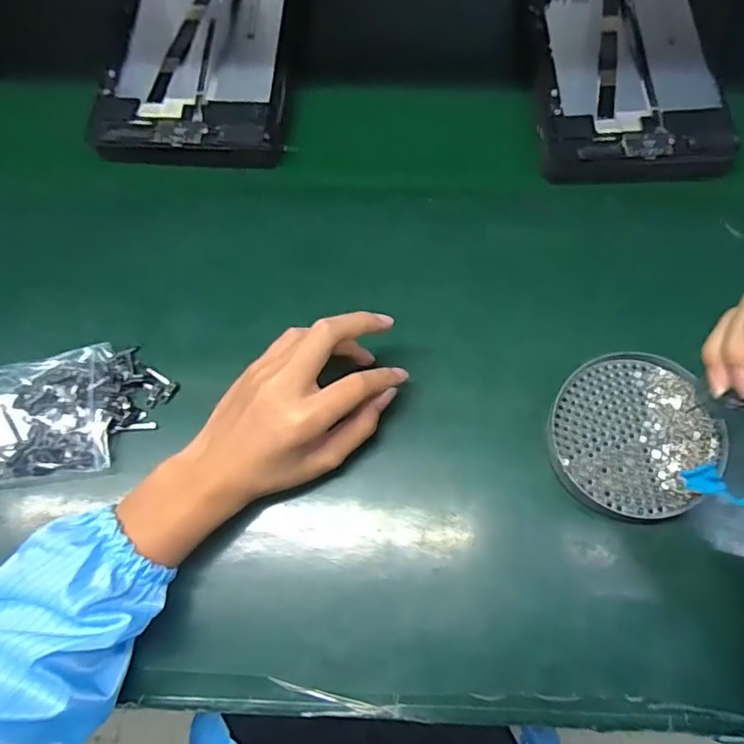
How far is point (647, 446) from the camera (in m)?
0.361
